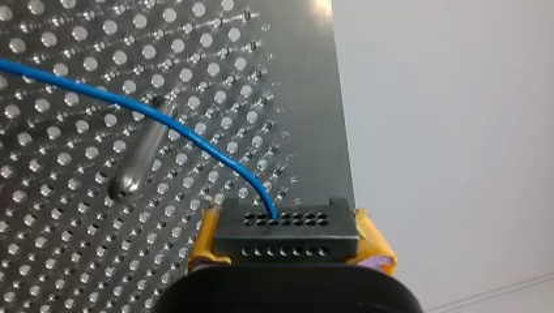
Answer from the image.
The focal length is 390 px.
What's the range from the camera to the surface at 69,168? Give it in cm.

29.1 cm

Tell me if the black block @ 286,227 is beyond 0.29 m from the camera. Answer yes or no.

no

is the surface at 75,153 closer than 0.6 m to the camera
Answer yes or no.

yes

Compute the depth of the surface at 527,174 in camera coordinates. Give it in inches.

44.8 in

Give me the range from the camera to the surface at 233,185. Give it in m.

0.318 m

